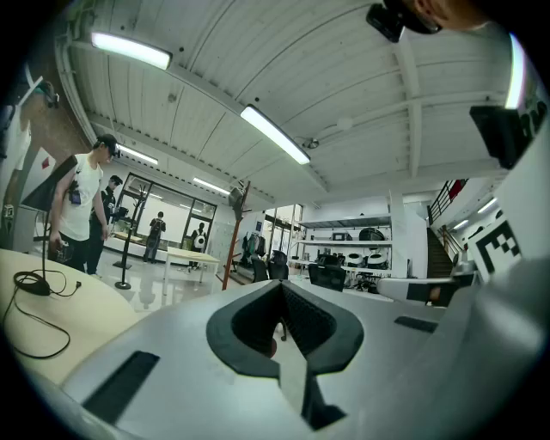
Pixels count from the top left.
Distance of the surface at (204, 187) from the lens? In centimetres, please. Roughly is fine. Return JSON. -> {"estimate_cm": 415}
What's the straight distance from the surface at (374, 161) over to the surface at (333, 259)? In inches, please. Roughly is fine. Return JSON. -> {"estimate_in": 75}
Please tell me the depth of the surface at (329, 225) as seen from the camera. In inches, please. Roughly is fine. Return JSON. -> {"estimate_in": 103}
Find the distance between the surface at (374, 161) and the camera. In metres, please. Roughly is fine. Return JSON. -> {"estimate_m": 1.85}
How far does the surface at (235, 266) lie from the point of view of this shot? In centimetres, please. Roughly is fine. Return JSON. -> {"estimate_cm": 470}
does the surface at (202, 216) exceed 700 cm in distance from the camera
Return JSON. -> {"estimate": false}
